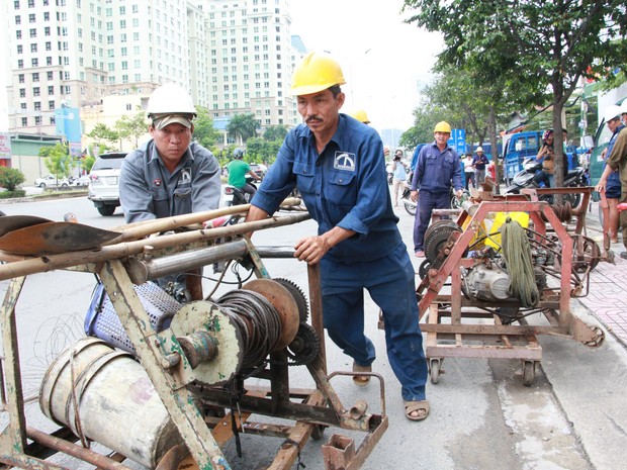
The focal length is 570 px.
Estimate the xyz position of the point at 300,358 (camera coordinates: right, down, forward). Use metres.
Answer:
(-0.06, 0.58, 2.70)

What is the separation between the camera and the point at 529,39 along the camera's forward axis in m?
9.83

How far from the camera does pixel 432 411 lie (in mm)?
3534

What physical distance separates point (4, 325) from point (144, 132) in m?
64.8

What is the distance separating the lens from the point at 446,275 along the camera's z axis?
4180 mm

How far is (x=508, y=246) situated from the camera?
4.17 meters

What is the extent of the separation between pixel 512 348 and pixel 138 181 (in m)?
2.60

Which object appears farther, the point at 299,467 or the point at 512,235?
the point at 512,235

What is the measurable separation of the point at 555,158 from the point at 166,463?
9976 millimetres

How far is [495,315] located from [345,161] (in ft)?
7.44

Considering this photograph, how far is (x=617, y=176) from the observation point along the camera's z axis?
26.4 ft

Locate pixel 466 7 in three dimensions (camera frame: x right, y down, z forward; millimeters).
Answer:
(2623, -3897, 9848)

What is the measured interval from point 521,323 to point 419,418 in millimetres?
1600

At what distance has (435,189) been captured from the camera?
802 cm

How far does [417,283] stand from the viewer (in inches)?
273

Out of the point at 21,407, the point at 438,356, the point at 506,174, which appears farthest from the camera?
the point at 506,174

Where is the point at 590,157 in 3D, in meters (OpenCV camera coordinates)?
(5.95, -1.68, 12.42)

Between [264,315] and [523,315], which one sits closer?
[264,315]

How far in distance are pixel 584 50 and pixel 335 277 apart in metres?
7.88

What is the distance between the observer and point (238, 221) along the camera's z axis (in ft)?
11.2

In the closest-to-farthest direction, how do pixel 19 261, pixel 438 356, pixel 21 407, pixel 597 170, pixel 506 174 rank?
pixel 19 261 → pixel 21 407 → pixel 438 356 → pixel 597 170 → pixel 506 174

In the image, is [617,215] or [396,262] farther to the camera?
[617,215]

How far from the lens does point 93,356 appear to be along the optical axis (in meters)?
2.47
